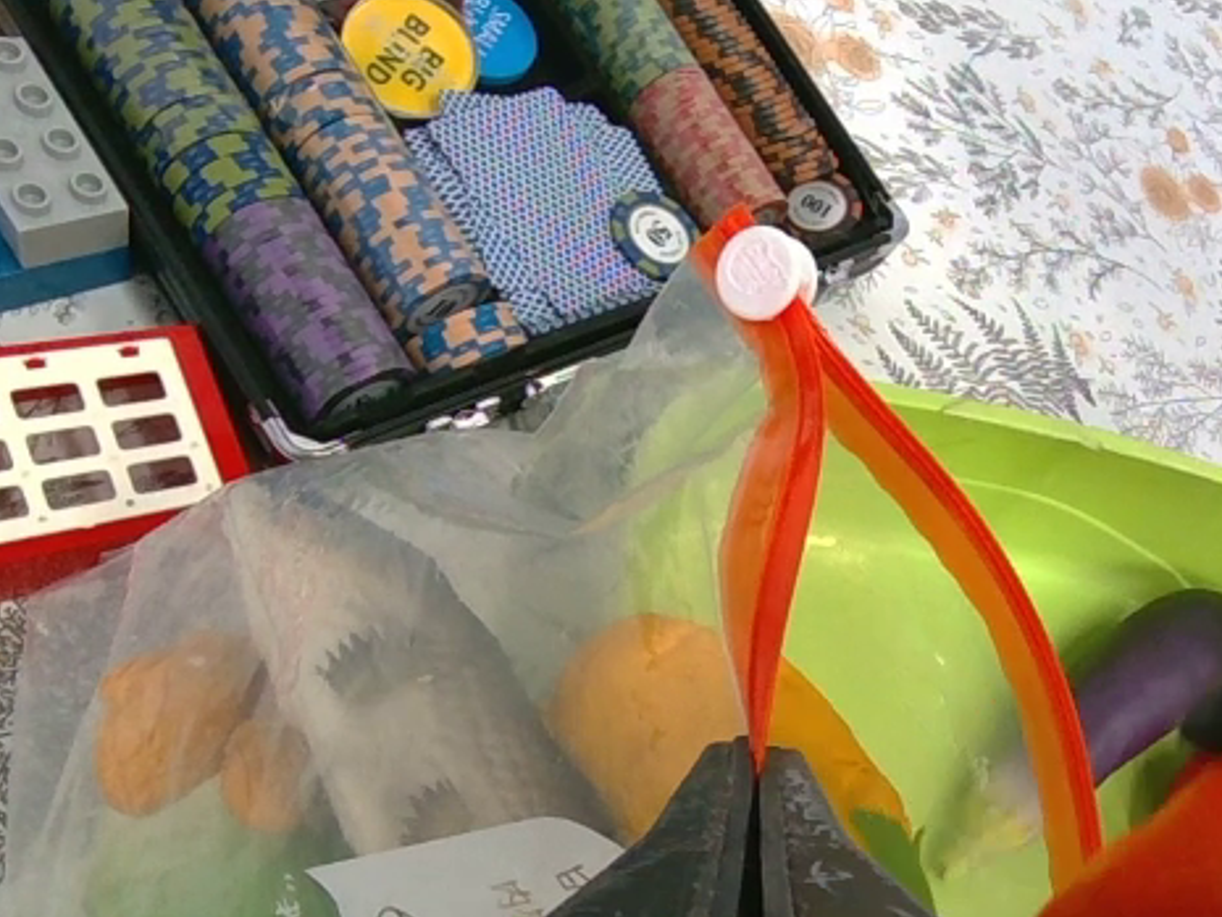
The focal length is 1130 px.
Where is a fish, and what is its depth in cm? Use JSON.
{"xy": [398, 687], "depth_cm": 23.0}
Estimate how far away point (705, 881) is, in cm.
9.5
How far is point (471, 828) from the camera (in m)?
0.222
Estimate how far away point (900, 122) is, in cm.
59.1
